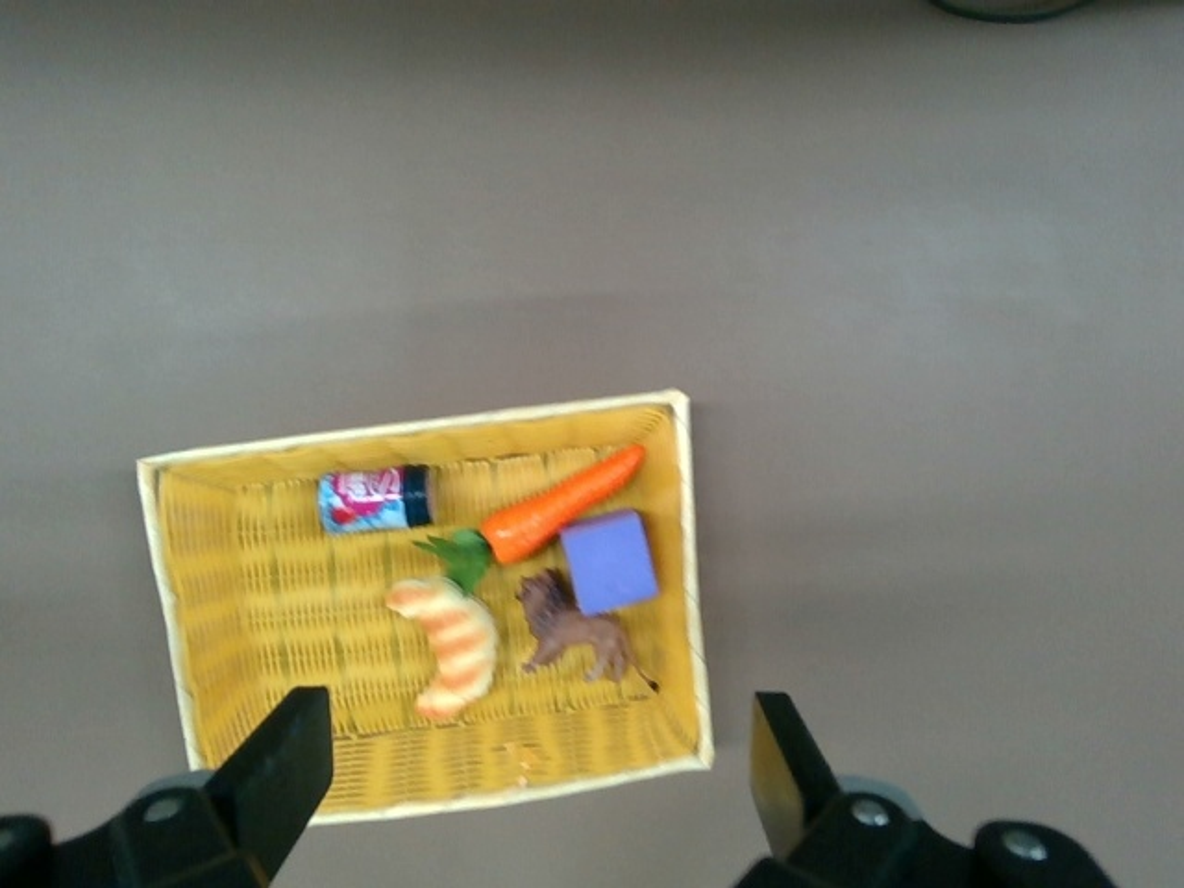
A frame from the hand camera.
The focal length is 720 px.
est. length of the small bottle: 8 centimetres
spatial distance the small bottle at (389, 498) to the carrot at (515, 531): 10 centimetres
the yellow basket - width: 39 centimetres
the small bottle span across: 4 centimetres
